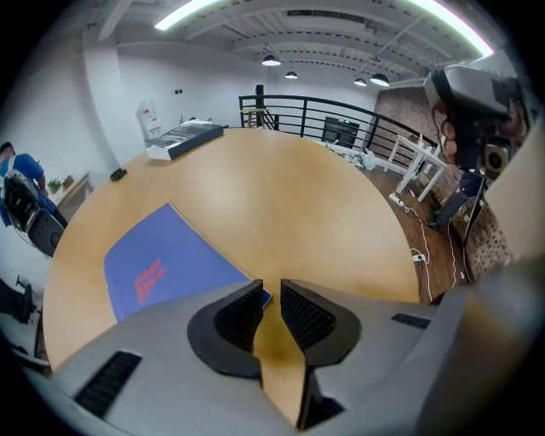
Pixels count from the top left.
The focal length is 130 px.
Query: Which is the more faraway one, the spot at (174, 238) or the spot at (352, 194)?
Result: the spot at (352, 194)
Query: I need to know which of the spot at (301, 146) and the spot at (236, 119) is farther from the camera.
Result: the spot at (236, 119)
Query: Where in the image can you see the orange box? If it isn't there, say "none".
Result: none
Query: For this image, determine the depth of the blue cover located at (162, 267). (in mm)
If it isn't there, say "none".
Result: 113 mm
